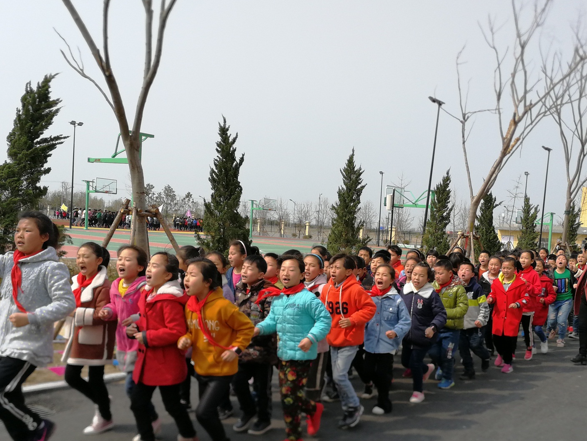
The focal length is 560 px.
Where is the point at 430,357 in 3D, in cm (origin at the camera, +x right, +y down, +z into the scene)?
(171, 171, 692)

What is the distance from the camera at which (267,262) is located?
19.3 feet

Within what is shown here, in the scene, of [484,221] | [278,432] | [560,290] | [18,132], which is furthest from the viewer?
[484,221]

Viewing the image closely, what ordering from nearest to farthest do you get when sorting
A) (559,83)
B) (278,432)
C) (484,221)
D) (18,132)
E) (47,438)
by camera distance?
(47,438) → (278,432) → (18,132) → (559,83) → (484,221)

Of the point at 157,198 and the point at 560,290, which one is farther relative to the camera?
the point at 157,198

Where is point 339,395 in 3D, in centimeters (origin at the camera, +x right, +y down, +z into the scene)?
(51, 195, 619)

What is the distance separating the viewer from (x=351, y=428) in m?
5.07

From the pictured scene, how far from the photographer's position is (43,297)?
4061 mm

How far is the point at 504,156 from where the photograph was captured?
15.5 meters

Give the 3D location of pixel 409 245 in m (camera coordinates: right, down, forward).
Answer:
(10.03, 2.16, 48.33)

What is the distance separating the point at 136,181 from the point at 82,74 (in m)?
1.65

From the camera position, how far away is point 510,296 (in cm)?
810

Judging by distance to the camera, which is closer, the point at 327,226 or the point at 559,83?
the point at 559,83

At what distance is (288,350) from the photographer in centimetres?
467

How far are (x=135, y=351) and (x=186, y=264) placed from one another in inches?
61.8

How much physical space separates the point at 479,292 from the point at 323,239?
4859 cm

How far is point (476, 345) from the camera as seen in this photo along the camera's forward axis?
7630 mm

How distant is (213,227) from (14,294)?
9206 millimetres

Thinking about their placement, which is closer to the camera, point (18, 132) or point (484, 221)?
point (18, 132)

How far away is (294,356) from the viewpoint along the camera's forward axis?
4634 millimetres

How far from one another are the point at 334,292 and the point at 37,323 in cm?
271

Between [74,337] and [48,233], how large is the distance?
3.14 feet

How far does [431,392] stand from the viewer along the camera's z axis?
258 inches
